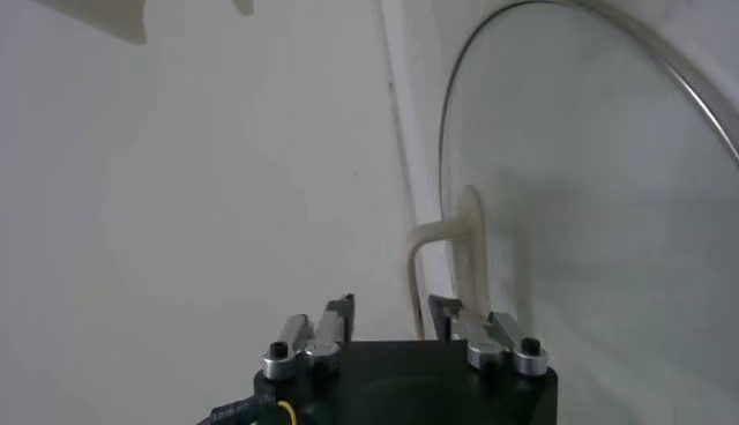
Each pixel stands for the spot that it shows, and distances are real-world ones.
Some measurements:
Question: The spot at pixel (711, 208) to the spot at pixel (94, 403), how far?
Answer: The estimated distance from the spot at pixel (94, 403) to the spot at pixel (711, 208) is 0.695 metres.

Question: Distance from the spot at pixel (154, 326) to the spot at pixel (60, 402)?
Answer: From the spot at pixel (60, 402) to the spot at pixel (154, 326) it is 0.169 metres.

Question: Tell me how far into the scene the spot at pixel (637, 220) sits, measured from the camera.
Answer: Along the camera's viewing axis, the spot at pixel (637, 220) is 0.126 metres out.

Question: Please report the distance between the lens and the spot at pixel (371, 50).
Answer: The distance from the camera to the spot at pixel (371, 50) is 0.495 metres.

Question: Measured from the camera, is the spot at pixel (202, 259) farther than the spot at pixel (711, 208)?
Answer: yes

